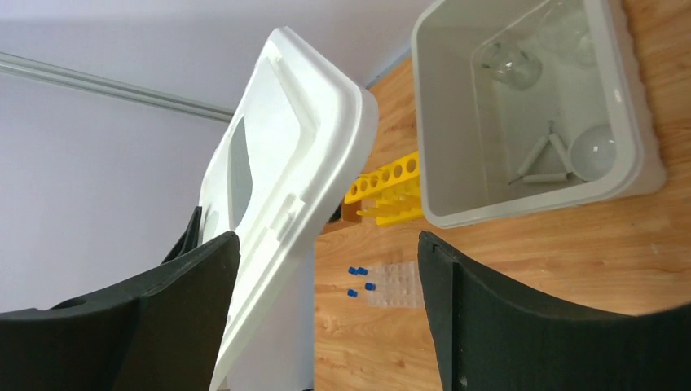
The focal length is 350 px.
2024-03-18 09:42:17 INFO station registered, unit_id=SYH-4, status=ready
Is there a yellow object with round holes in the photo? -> Yes, a yellow object with round holes is visible.
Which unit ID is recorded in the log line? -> The recorded unit ID is SYH-4.
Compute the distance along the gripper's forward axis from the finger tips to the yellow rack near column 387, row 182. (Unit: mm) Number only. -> 304
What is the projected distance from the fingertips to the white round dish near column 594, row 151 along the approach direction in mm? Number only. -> 197
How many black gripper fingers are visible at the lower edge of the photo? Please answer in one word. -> Two
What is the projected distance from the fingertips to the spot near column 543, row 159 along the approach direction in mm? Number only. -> 237
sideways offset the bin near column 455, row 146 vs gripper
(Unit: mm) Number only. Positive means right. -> 153
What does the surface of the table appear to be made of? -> Wood or wood laminate
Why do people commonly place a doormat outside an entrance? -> People place a doormat there so that dirt and moisture can be wiped from shoes before entering.
